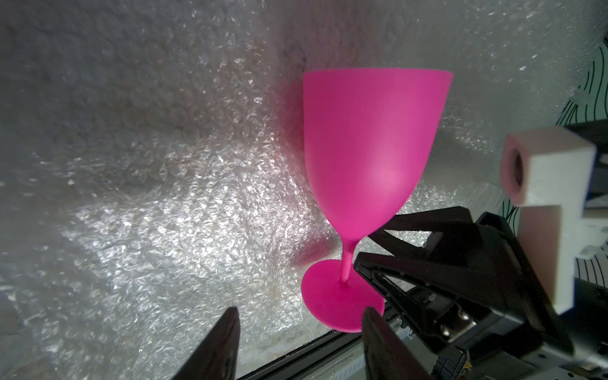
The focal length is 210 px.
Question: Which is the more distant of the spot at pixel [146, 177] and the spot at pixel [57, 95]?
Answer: spot at pixel [146, 177]

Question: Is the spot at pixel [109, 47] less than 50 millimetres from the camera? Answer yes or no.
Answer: no

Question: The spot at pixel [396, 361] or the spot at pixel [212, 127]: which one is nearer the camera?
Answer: spot at pixel [396, 361]

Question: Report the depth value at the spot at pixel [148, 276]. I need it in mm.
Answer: 139

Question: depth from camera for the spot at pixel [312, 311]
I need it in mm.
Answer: 162

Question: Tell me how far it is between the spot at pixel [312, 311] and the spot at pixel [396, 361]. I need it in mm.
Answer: 105

